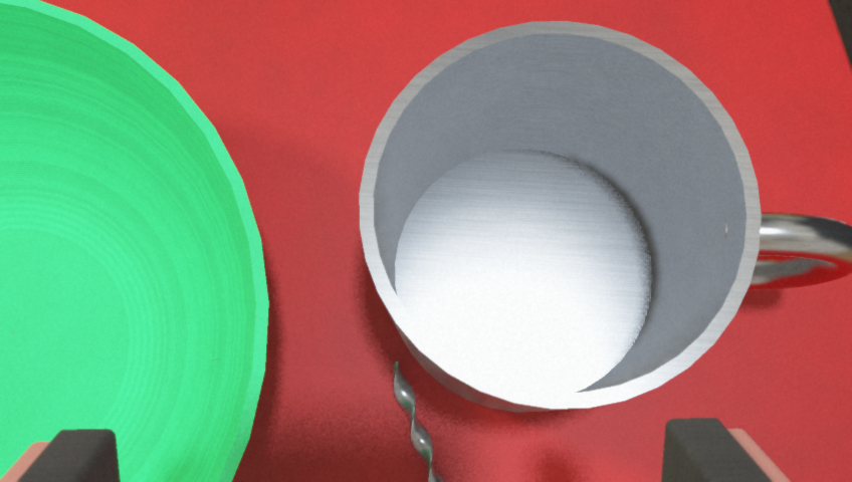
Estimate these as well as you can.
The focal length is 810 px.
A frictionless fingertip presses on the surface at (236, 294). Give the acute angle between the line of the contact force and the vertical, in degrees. 57 deg
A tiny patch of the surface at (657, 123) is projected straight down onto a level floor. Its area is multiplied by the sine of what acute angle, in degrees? 0 deg
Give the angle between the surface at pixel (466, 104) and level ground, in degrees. 90 deg
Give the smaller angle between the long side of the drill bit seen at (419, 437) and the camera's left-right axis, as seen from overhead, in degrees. 69 deg
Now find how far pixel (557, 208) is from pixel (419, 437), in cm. 8 centimeters
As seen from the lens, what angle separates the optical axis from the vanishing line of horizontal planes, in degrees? 78 deg
